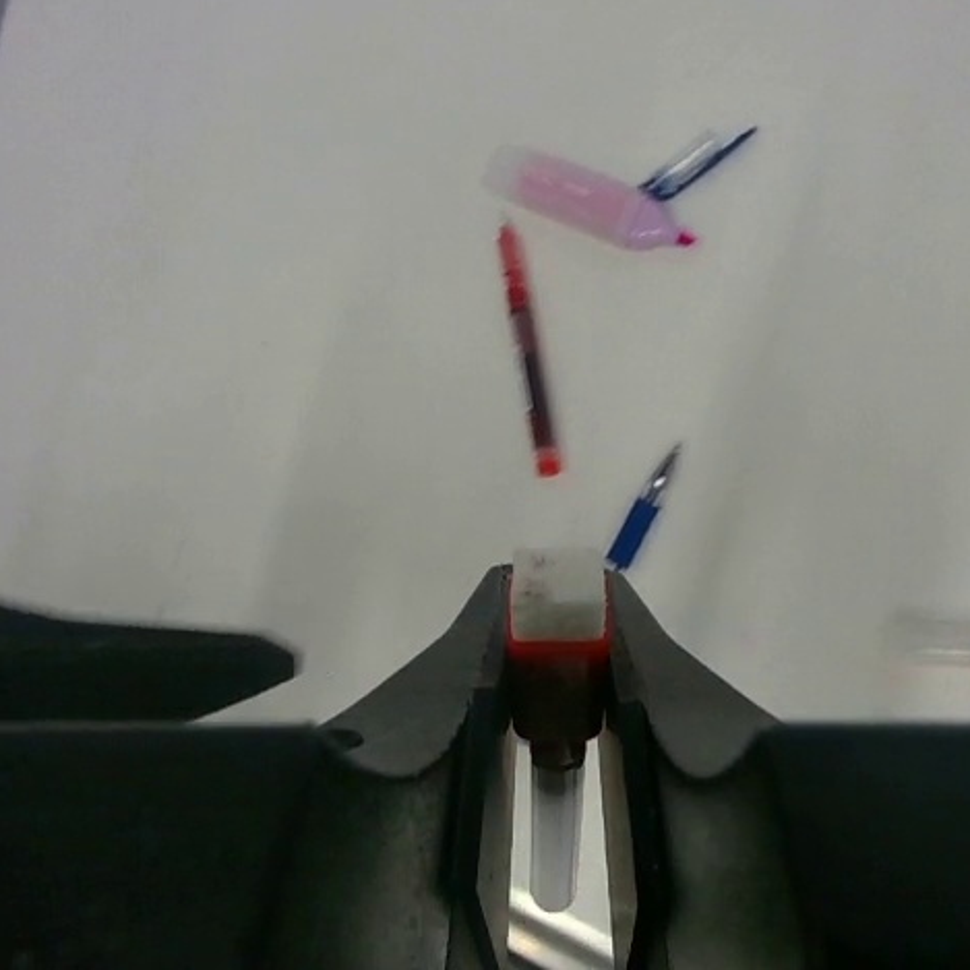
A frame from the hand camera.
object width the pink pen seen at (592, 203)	2.4 cm.
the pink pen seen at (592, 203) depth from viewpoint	34.4 cm.
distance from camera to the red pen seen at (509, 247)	36.3 cm.
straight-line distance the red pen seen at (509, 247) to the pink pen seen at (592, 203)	4.3 cm.
